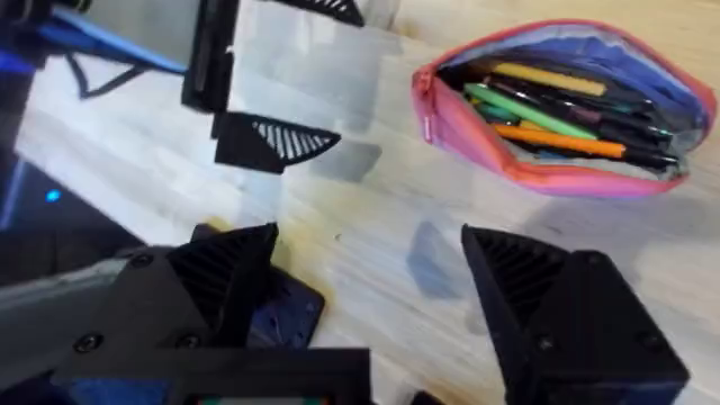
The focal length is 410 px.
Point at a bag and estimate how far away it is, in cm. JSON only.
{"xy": [583, 45], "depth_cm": 28.3}
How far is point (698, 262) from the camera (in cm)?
32.3
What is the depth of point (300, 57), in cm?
47.6
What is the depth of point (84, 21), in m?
0.217
